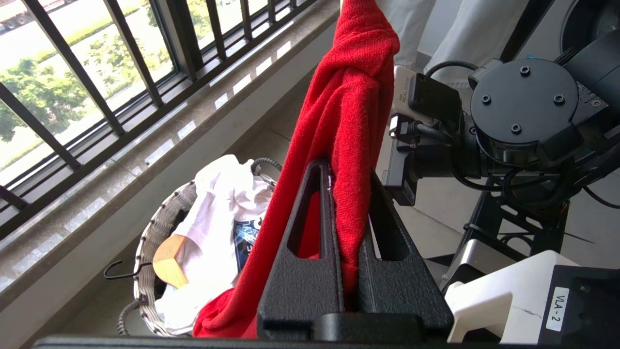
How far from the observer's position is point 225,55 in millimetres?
985

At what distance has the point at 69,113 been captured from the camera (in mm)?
719

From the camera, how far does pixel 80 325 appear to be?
33.98 inches

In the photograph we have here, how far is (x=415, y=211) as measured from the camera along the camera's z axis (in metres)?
1.120

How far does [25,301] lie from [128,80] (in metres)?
0.569

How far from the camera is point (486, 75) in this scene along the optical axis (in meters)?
0.218

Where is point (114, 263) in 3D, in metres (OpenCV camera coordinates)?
(-0.547, 0.235, 0.870)

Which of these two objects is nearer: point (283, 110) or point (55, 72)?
point (55, 72)

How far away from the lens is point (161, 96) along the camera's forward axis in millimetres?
901

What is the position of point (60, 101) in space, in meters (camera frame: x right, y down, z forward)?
(-0.551, -0.173, 0.687)

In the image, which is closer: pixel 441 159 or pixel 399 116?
pixel 399 116

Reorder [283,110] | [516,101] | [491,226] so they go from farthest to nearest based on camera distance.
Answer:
1. [283,110]
2. [491,226]
3. [516,101]

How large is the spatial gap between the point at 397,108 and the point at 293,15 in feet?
3.673

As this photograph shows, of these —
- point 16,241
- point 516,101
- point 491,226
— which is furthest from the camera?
point 16,241

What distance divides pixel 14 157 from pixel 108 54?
0.986ft

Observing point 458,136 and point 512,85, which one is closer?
point 512,85

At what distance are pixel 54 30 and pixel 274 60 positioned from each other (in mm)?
647

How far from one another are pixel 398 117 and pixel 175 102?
0.815 m

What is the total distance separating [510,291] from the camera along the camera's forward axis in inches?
13.23

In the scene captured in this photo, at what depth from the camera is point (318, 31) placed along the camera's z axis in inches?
49.31

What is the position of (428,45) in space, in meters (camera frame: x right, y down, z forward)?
(0.532, -0.599, 1.403)

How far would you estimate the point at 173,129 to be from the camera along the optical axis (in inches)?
35.55

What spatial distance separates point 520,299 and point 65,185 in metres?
0.897
